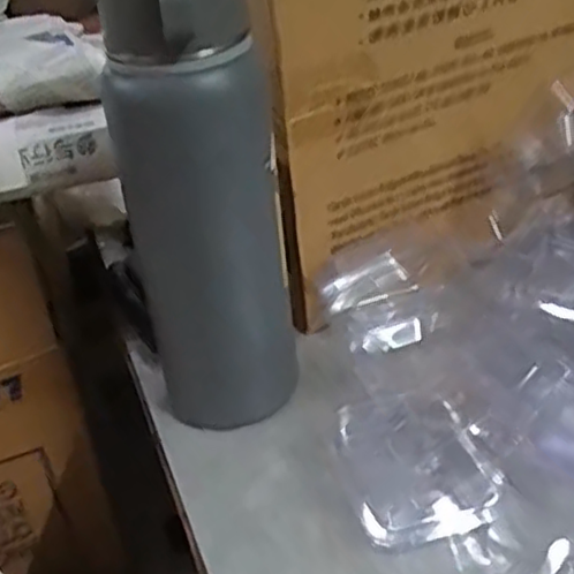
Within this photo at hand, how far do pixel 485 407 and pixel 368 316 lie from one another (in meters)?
0.09

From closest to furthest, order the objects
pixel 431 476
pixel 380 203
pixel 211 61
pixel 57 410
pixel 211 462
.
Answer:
1. pixel 211 61
2. pixel 431 476
3. pixel 211 462
4. pixel 380 203
5. pixel 57 410

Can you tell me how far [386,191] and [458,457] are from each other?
0.19m

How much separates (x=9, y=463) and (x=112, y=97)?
1.160 feet

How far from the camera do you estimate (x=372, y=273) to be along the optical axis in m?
0.51

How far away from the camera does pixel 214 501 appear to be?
1.426 ft

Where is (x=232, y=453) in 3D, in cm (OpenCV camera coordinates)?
(-3.2, 9.7, 46.8)

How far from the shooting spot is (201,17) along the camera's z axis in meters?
0.35

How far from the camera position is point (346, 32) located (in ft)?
1.52

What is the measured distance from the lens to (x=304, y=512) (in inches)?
16.56

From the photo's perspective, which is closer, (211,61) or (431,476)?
(211,61)

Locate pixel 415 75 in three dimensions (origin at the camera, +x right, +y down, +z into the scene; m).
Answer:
(0.079, -0.131, 0.503)

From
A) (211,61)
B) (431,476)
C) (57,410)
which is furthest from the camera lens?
(57,410)

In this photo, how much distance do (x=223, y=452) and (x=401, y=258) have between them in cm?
18.4

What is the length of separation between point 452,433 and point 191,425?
15.4 cm

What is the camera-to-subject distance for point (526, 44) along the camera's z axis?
537 millimetres

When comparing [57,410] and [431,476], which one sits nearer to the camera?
[431,476]

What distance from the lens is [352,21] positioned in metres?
0.46

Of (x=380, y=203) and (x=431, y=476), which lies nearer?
(x=431, y=476)

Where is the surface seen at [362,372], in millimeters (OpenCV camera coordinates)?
(46, 53, 499)

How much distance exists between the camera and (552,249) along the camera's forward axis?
54.2cm

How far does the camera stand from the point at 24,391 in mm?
592

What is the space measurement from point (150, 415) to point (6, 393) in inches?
5.75
